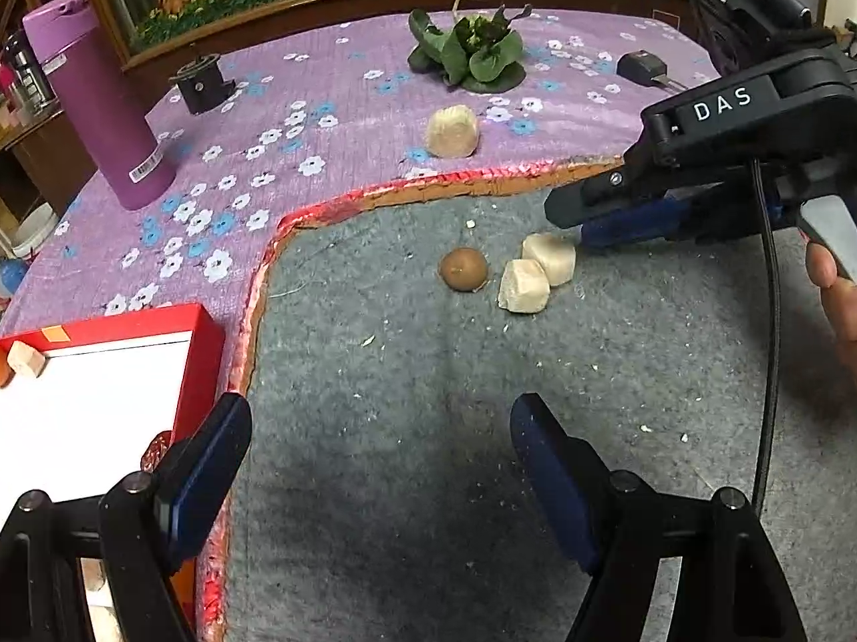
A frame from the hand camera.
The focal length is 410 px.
Prompt: From the camera's own point of view, is the red tray located at [199, 330] toward its left or right?
Response: Left

Prompt: If this photo were flipped vertically, which side would the red tray located at [199, 330] be on, right or left?
Response: Left

